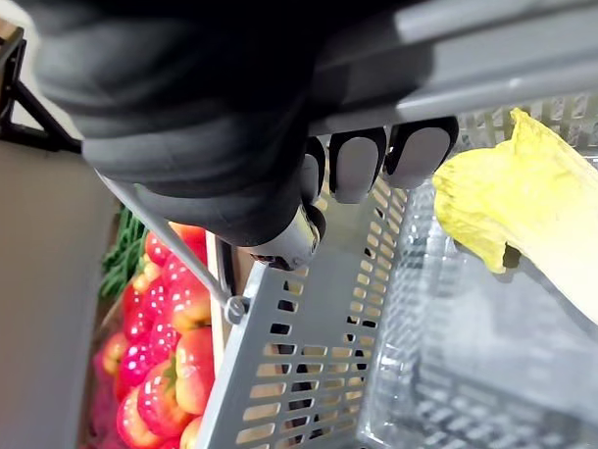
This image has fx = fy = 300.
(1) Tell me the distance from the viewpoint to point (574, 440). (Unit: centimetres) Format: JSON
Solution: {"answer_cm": 20.2}
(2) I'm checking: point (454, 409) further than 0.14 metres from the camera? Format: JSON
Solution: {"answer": true}
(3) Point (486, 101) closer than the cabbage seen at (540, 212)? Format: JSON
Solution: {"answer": true}
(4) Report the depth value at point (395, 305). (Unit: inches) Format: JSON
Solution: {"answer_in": 12.3}
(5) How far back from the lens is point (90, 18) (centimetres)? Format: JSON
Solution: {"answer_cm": 3.9}
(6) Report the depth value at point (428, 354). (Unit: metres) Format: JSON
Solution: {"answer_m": 0.280}
